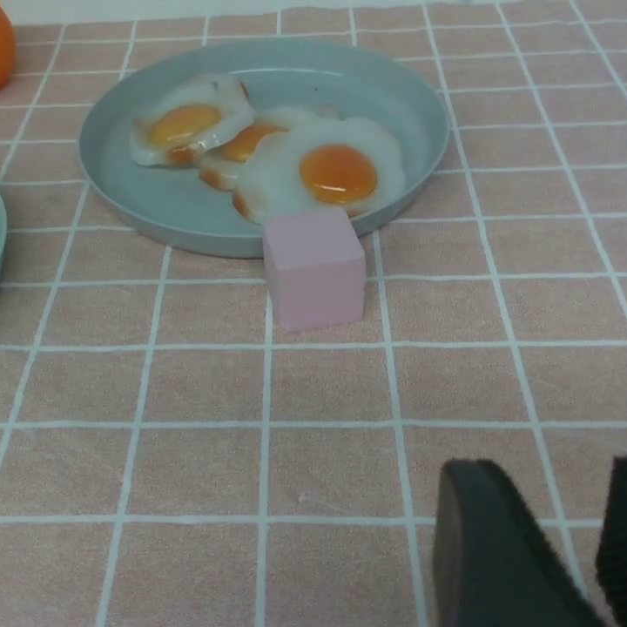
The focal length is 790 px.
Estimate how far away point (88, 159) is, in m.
0.401
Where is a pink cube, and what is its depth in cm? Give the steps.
Pixel: (312, 245)
Opposite edges: (307, 212), (324, 326)
Size in pixels = √((324 - 307)² + (326 - 212)²) = 115 px
Actual size ≈ 4.6 cm
Distance = focal length × actual size / size in pixels = 790 × 4.6 / 115 = 31.6 cm
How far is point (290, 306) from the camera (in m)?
0.311
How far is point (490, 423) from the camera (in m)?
0.282
